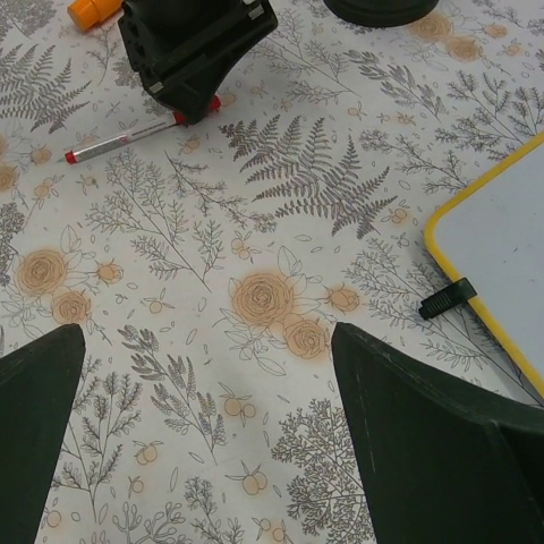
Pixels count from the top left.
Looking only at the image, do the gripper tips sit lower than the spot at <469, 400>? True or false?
False

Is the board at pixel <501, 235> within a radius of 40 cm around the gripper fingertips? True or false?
True

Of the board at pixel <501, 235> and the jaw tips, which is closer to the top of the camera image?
The board at pixel <501, 235>

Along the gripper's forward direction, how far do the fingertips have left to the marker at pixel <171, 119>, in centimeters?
27.9

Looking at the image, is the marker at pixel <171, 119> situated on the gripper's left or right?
left

